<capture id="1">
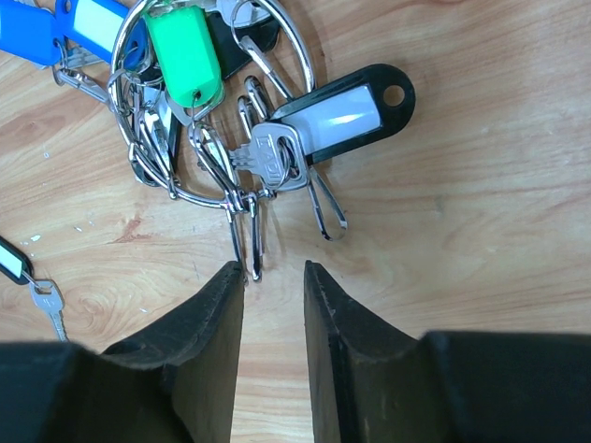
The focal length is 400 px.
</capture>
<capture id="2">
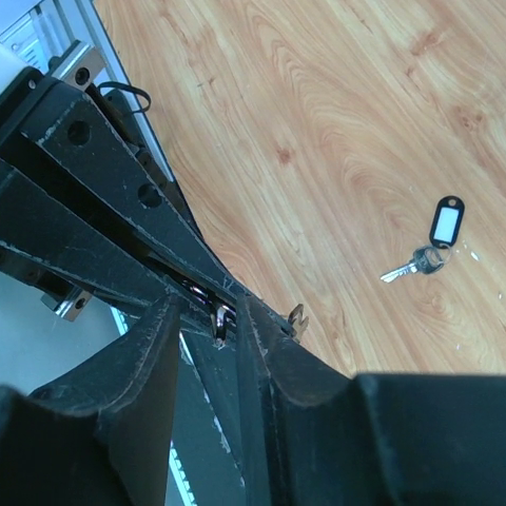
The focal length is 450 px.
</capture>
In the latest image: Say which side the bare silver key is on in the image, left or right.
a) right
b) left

a

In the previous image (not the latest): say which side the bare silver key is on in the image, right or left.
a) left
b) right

a

